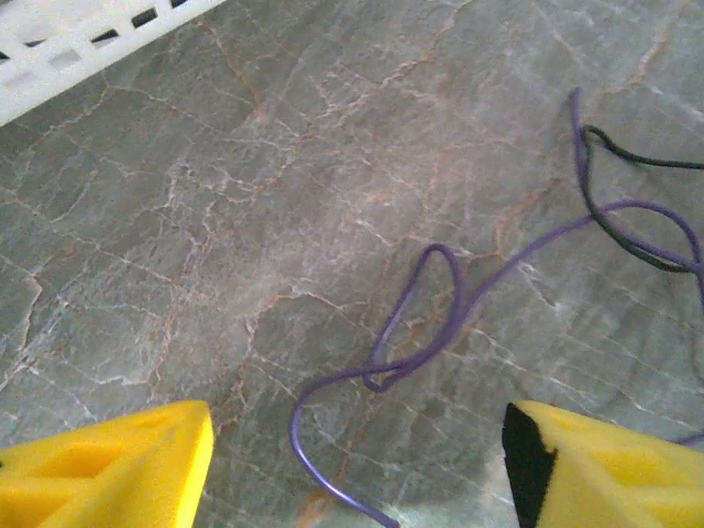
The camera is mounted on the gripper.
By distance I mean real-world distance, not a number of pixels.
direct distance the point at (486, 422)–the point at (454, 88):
10 centimetres
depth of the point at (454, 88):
13 centimetres
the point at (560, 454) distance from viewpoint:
7 centimetres
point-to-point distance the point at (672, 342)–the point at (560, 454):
8 centimetres
